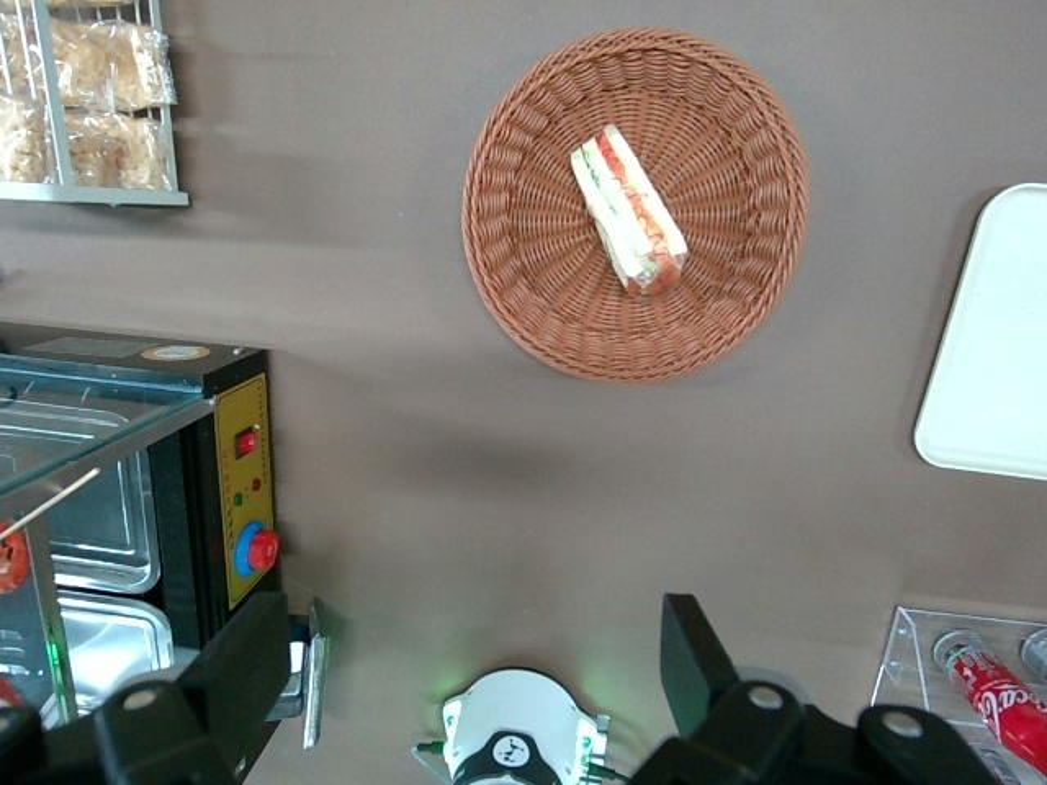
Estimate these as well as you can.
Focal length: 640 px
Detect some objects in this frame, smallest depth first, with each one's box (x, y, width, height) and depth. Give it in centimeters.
1. wrapped sandwich: [571, 124, 116, 170], 48.4 cm
2. round wicker basket: [463, 28, 344, 355], 56.1 cm
3. packaged bread: [90, 20, 87, 91], 56.4 cm
4. red soda bottle: [934, 630, 113, 144], 57.2 cm
5. packaged bread: [65, 111, 105, 79], 57.6 cm
6. white tray: [914, 185, 133, 294], 60.5 cm
7. metal tray: [0, 399, 159, 195], 64.3 cm
8. metal tray: [59, 592, 114, 121], 65.5 cm
9. clear plastic bin: [872, 607, 175, 178], 69.0 cm

